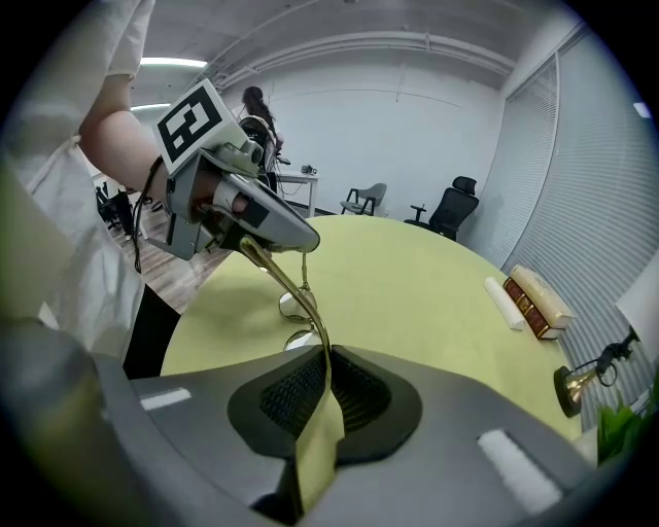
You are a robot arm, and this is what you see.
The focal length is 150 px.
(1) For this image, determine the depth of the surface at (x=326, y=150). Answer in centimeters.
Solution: 221.2 cm
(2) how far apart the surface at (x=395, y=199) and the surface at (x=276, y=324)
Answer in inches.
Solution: 95.2 in
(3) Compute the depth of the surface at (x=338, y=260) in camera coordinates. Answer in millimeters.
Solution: 325 mm
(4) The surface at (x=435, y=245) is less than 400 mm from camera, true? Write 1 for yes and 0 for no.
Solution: 0
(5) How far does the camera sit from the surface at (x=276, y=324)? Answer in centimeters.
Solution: 18.6 cm
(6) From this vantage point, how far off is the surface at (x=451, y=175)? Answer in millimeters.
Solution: 1514 mm
